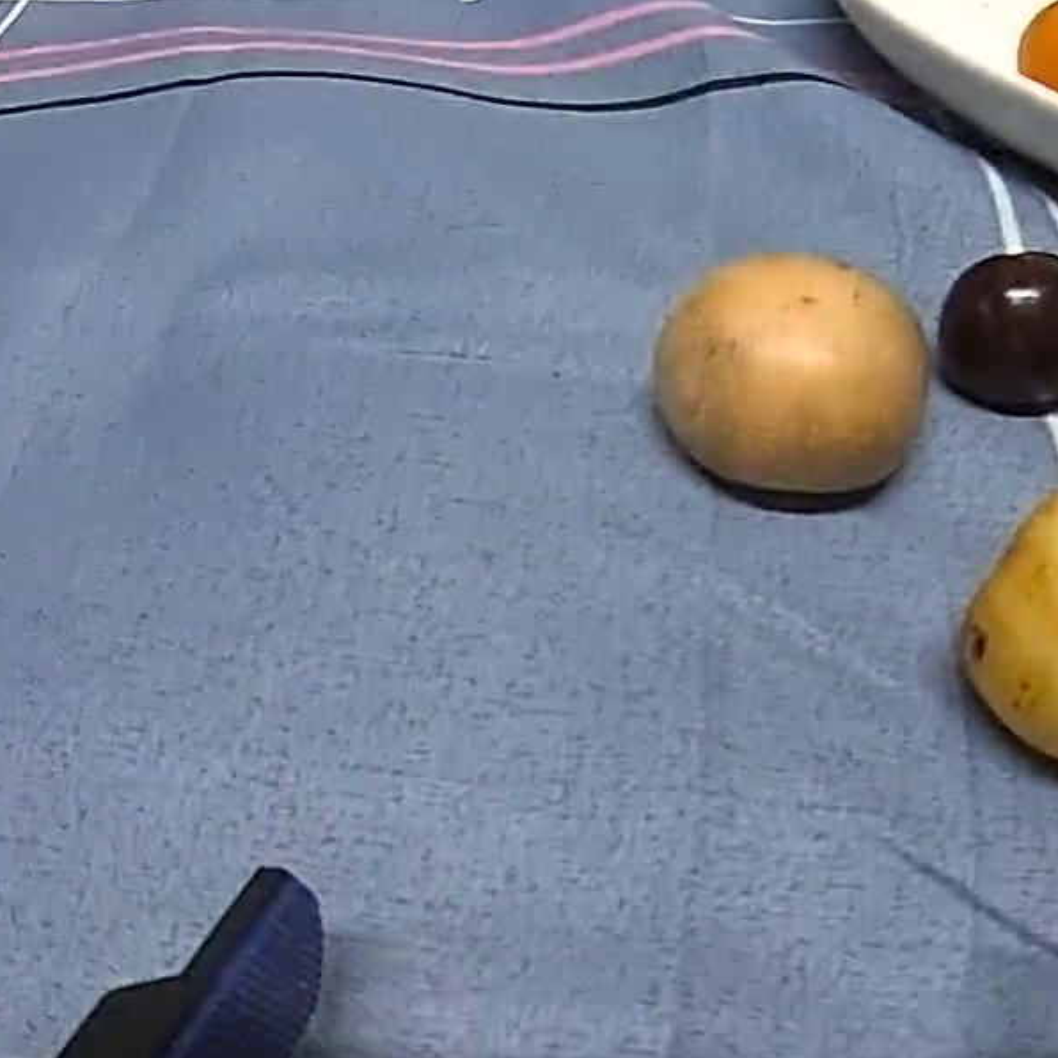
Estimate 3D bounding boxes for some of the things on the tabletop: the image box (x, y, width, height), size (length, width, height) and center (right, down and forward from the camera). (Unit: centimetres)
brown round potato: [653, 254, 275, 243]; [4.1, 3.1, 2.6]; [4.1, -2.2, 17.0] cm

